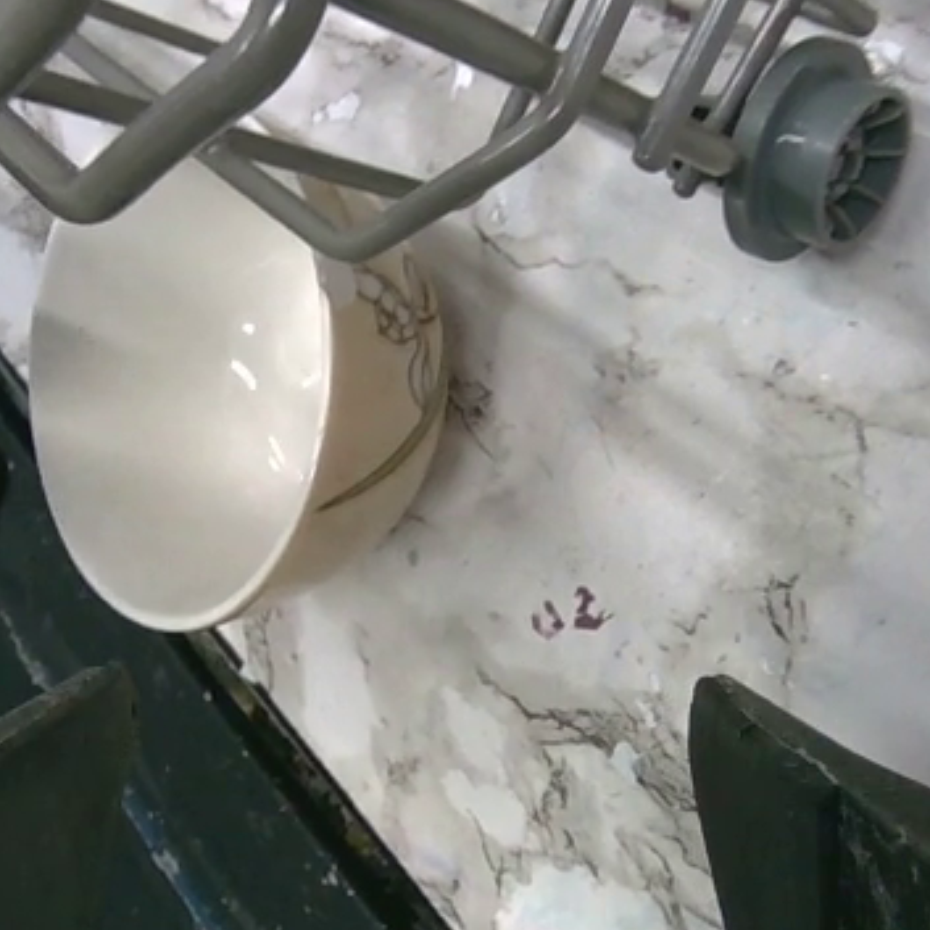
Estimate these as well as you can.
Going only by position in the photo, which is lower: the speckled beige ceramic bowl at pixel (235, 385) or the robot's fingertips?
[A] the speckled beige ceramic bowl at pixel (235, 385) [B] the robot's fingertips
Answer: [B]
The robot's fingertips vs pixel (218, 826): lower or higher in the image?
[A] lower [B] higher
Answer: [B]
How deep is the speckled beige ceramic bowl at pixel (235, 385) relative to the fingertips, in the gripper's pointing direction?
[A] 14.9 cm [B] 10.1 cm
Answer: [A]
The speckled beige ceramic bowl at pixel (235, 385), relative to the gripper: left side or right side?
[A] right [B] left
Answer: [B]
